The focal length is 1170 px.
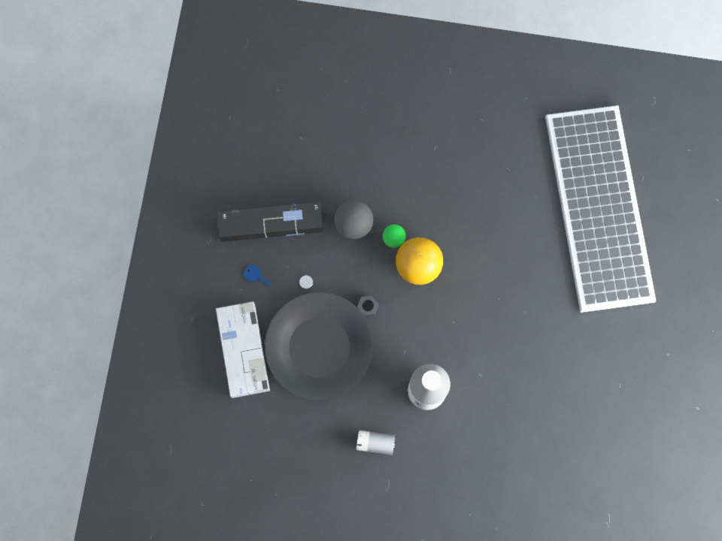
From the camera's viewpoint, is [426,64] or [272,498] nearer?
[272,498]

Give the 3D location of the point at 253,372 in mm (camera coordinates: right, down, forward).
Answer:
(-181, 171, 1971)

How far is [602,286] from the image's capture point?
2.01 meters

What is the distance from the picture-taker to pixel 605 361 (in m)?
2.00

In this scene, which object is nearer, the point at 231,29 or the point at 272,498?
the point at 272,498

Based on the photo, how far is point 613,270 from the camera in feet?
6.63

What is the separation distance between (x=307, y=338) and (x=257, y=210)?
236 mm

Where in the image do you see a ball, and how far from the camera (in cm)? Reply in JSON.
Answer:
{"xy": [394, 236], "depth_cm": 201.0}

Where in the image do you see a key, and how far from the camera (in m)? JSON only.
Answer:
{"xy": [254, 274], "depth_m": 2.034}

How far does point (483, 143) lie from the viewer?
6.843 feet

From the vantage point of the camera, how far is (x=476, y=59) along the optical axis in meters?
2.12

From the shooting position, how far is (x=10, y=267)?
2.68 meters

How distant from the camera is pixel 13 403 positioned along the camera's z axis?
8.588 ft

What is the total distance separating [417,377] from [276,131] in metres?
0.53

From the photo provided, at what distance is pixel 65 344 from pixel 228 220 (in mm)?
805

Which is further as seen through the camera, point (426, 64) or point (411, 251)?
point (426, 64)

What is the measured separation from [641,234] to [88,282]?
1283mm

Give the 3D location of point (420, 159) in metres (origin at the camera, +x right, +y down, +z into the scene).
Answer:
(0.106, -0.197, 2.080)

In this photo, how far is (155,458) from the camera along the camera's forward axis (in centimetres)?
197.2
